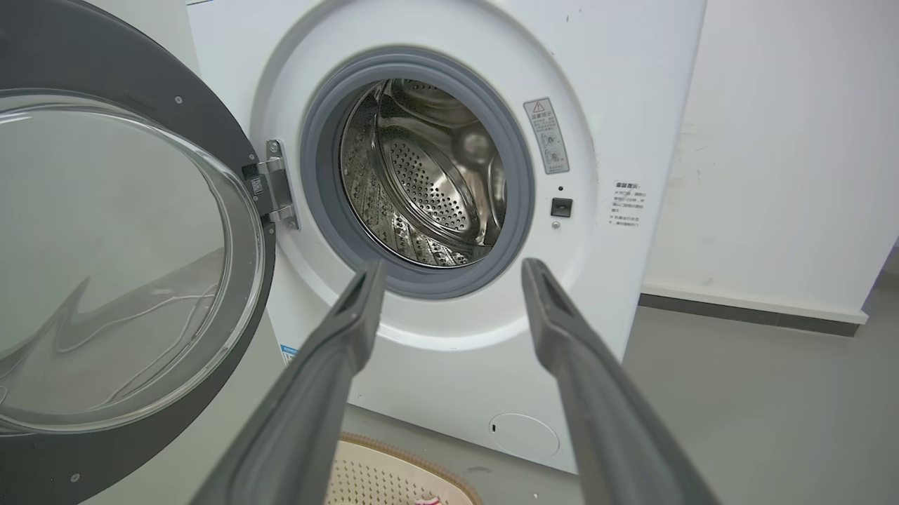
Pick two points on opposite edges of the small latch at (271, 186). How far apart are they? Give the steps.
Real size ≈ 5.4 cm
Edges: (250, 191), (288, 183)
Size in the image = √((288 − 250)² + (191 − 183)²) = 39 px
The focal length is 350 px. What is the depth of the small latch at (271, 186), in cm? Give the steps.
Depth = focal length × real size / size in the image = 350 × 5.4 / 39 = 48.5 cm
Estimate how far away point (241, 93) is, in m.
0.472
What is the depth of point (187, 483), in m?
0.587
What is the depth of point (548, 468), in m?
0.603
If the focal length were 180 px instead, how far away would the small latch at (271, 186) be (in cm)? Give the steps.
Depth = focal length × real size / size in the image = 180 × 5.4 / 39 = 24.9 cm
